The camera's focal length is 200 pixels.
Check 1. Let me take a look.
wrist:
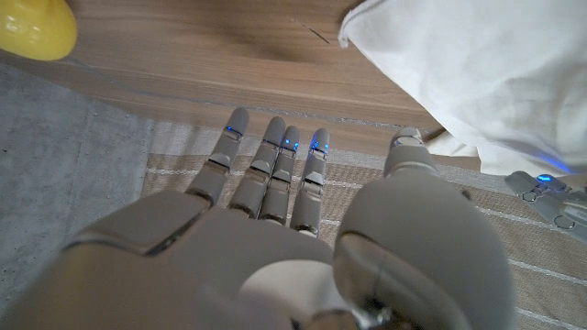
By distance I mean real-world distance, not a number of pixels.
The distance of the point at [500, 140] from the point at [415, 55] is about 204 mm.
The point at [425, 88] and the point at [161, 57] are 305 mm apart.
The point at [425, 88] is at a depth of 205 mm.
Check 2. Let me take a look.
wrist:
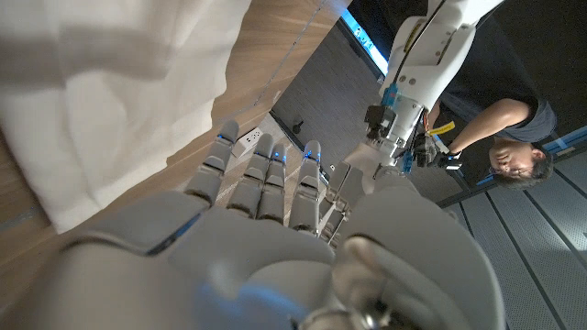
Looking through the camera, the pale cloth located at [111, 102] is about 195 mm away.
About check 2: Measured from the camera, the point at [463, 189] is 1827 mm away.
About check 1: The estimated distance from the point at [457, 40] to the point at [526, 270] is 710 mm.
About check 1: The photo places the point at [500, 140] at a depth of 266 mm.
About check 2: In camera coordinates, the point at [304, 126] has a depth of 2217 mm.
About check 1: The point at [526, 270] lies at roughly 538 mm from the camera.
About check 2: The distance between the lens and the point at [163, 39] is 194 mm.
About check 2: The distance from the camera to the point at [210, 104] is 381 mm.
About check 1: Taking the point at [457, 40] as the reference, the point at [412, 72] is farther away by 43 mm.
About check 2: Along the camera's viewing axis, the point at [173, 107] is 287 mm out.
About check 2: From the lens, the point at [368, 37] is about 1662 mm away.
